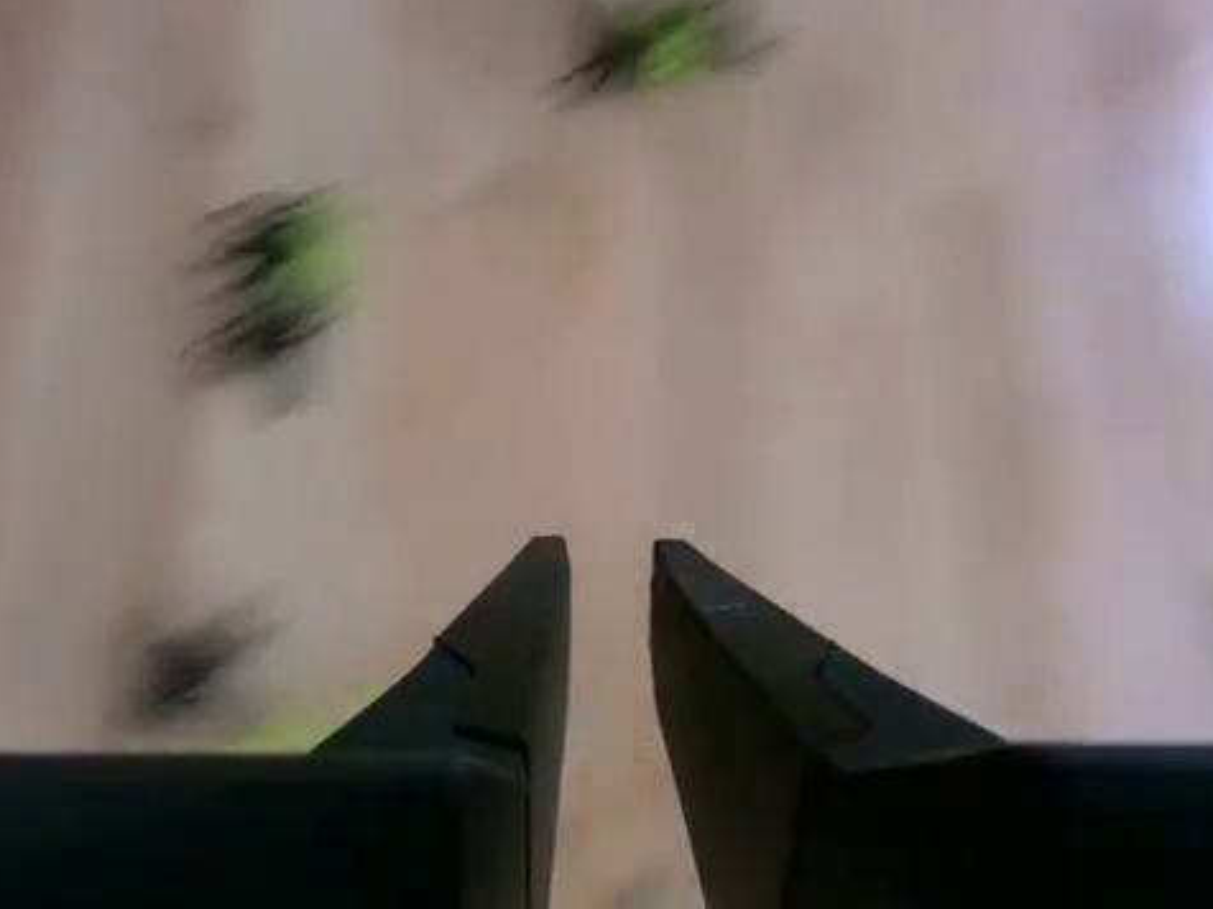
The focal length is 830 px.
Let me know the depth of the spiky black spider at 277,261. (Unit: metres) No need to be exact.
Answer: 0.19 metres.
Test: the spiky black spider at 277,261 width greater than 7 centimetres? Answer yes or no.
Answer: No.
